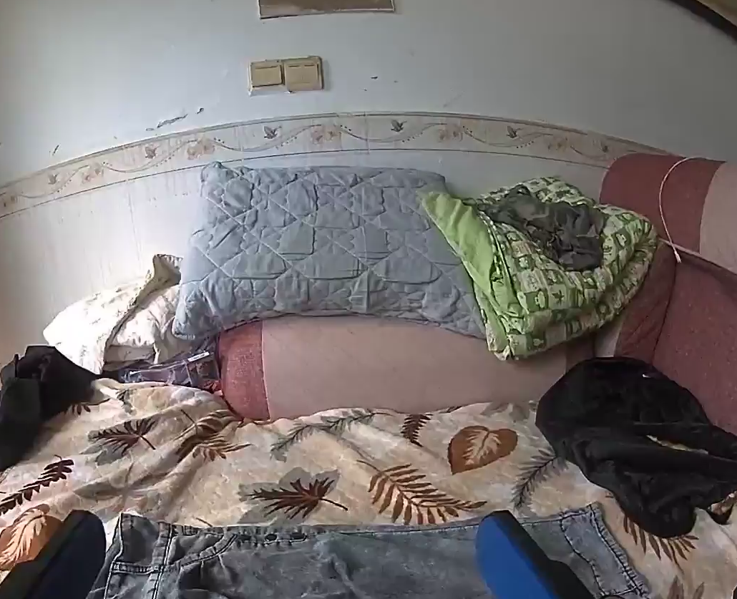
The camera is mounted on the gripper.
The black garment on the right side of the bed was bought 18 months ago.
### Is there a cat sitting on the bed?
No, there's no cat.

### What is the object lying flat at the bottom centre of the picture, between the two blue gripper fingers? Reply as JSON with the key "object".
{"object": "jeans"}

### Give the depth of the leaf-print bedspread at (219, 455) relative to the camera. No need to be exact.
66 cm

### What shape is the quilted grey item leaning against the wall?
It is roughly rectangular.

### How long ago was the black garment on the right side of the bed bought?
It was bought 18 months ago.

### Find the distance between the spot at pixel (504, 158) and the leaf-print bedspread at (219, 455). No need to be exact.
96 cm

